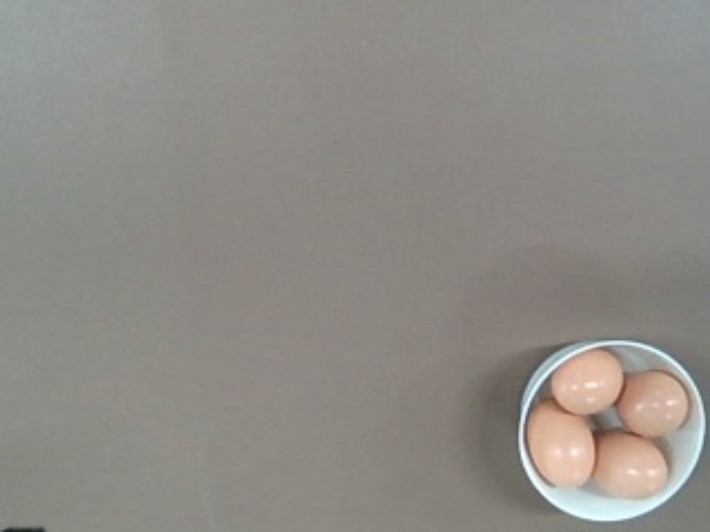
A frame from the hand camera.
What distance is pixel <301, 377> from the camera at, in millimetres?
Roughly 574 millimetres
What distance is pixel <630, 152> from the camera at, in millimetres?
Roughly 554 millimetres
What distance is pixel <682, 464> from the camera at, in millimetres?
Roughly 543 millimetres
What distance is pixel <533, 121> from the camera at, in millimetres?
Roughly 549 millimetres
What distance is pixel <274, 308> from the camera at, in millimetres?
Roughly 566 millimetres
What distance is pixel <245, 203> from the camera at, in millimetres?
Roughly 554 millimetres
